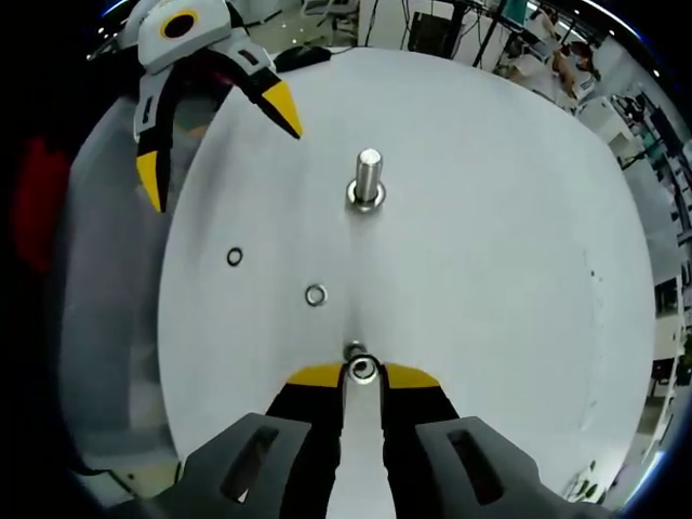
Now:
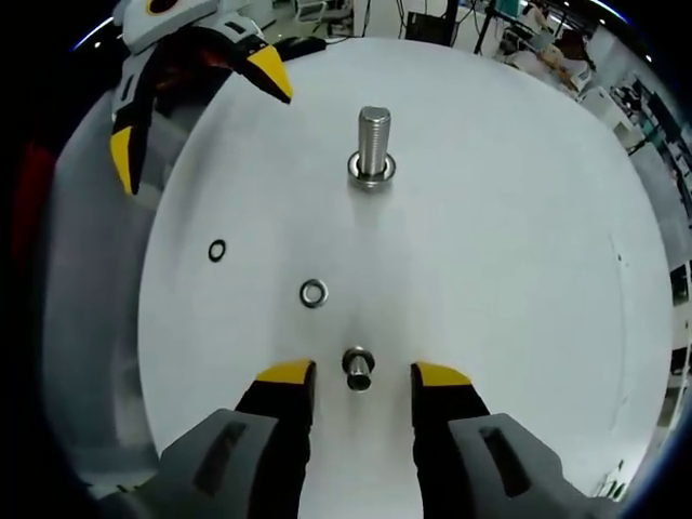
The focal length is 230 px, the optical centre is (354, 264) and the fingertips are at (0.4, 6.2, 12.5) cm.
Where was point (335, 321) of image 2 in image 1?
[334, 319]
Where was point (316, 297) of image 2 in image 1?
[318, 299]
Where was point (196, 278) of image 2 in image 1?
[215, 280]
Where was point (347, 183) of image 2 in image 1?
[345, 205]
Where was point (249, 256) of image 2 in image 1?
[262, 263]
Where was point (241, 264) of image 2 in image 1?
[256, 269]
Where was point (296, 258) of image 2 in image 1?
[302, 267]
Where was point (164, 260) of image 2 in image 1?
[185, 262]
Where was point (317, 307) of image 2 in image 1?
[319, 306]
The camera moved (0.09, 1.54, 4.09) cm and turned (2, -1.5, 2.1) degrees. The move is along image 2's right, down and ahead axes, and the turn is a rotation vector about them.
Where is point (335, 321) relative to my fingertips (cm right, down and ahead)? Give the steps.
In image 1: (334, 319)
Lens distortion: small
With the camera's turn undone = (334, 319) rotated by (-2, 1.5, -2.1) degrees = (342, 328)
Disparity in x = 342 - 335 = 7 px, too small to triangulate
Depth ≈ 14.7 cm
Right of the camera = (x - centre x) × depth / focal length = (335 - 354) × 14.7 / 230 = -1.2 cm
Down from the camera = (y - centre y) × depth / focal length = (321 - 264) × 14.7 / 230 = 3.6 cm
From the fingertips = (right, down, depth) - fingertips = (-1.2, 3.6, 14.7) - (0.4, 6.2, 12.5) = (-1.6, -2.6, 2.2) cm
Would closing now pinch that exact spot? no
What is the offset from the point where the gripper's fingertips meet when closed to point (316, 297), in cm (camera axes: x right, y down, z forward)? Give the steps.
In image 1: (318, 299)
Lens distortion: small
With the camera's turn undone = (318, 299) rotated by (-2, 1.5, -2.1) degrees = (325, 308)
Disparity in y = 308 - 297 = 11 px
Pixels from centre = 308 - 264 = 44 px
Depth = (focal length × move down - pixels from centre × move ahead) / disparity = (230 × 1.54 - 44 × 4.09) / 11 = (354.2 - 179.96) / 11 = 174.24 / 11 = 15.8 cm
Right of the camera = (x - centre x) × depth / focal length = (316 - 354) × 15.8 / 230 = -2.6 cm
Down from the camera = (y - centre y) × depth / focal length = (297 - 264) × 15.8 / 230 = 2.3 cm
From the fingertips = (right, down, depth) - fingertips = (-2.6, 2.3, 15.8) - (0.4, 6.2, 12.5) = (-3.0, -3.9, 3.3) cm
Would closing now pinch that exact spot? no
